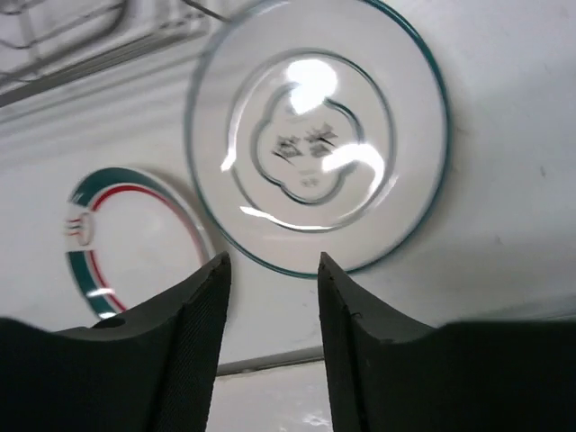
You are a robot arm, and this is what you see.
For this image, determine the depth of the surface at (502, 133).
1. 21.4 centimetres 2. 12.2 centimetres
1
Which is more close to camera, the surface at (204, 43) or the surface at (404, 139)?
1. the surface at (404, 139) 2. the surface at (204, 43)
1
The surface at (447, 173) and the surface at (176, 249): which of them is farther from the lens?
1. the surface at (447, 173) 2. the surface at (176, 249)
2
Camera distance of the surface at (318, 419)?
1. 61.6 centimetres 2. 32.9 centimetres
2
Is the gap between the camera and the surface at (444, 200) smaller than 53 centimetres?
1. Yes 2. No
1
